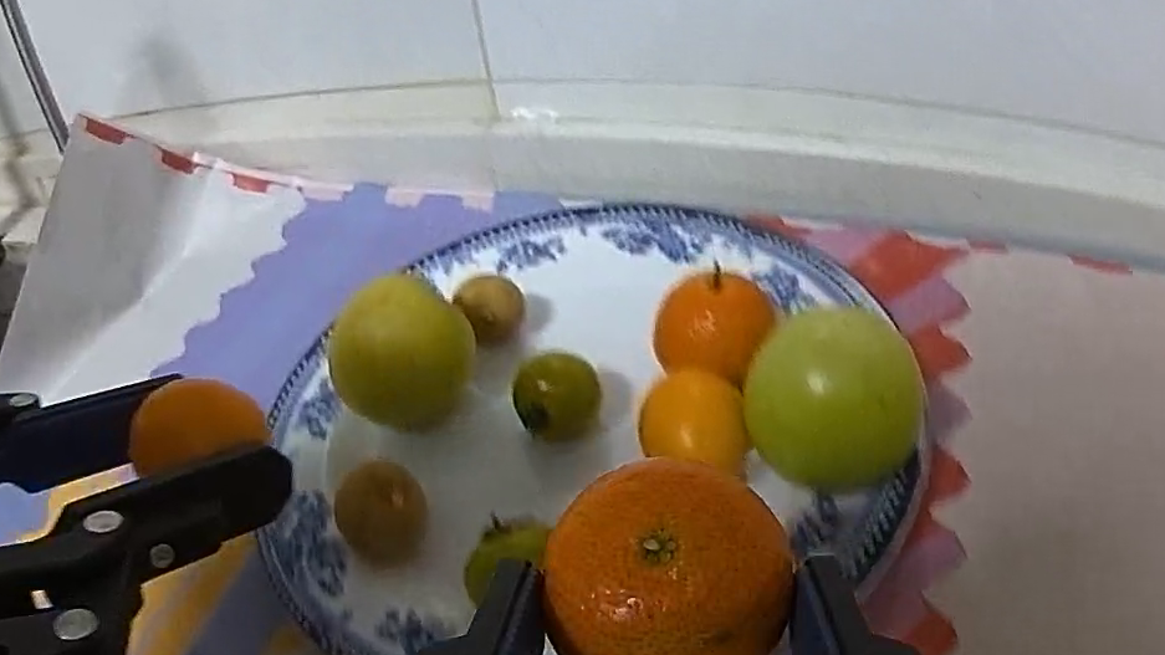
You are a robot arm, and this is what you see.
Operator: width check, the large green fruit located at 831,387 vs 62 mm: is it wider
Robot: No.
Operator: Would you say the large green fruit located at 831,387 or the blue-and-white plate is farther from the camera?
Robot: The blue-and-white plate.
